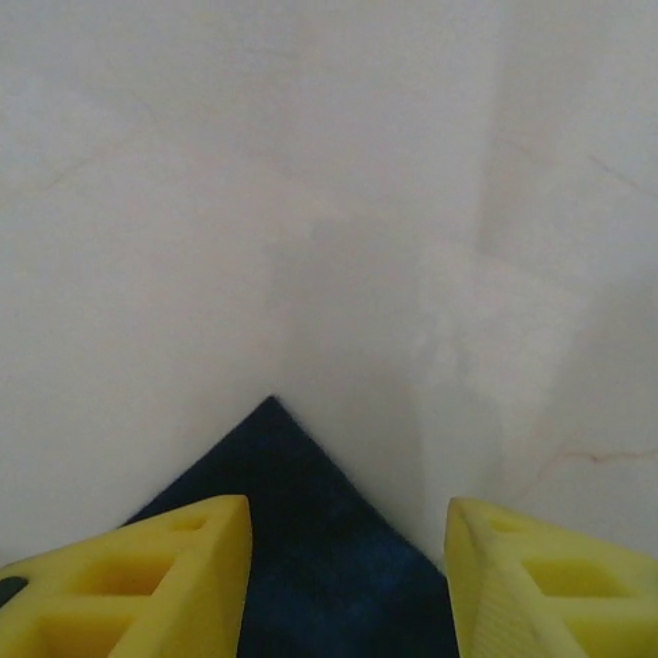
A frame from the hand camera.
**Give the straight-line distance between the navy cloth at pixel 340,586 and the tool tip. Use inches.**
roughly 0.7 in

